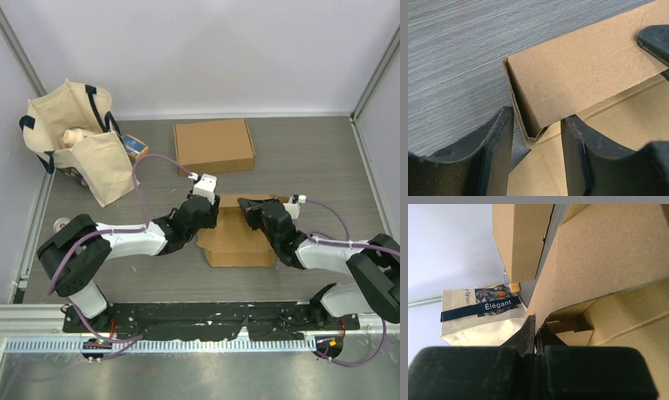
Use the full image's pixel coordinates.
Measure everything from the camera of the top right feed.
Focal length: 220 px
i need the depth for the raised double wall near (585, 78)
Give it in centimetres. Answer: 13.1 centimetres.
Find the depth of the spot at pixel (589, 7). Give it in centimetres. Answer: 24.4 centimetres.
What's the range from the camera to the spot at pixel (489, 133) (centimetres)? Answer: 9.8 centimetres.
What is the distance between the camera and the spot at pixel (585, 62) (centimetres)? Answer: 13.4 centimetres.
What's the z-distance of the spot at pixel (522, 133) from the camera (centimetres)? Answer: 20.4 centimetres.
Could you work out the distance between the raised double wall near (585, 78) and the spot at pixel (665, 9) (centimetres)? Answer: 7.9 centimetres.
Identify whichever of the spot at pixel (614, 58) and the spot at pixel (548, 155) lies farther from the camera. Answer: The spot at pixel (548, 155).
camera to the spot at pixel (665, 9) distance pls
Give it in centimetres. Answer: 14.5 centimetres.
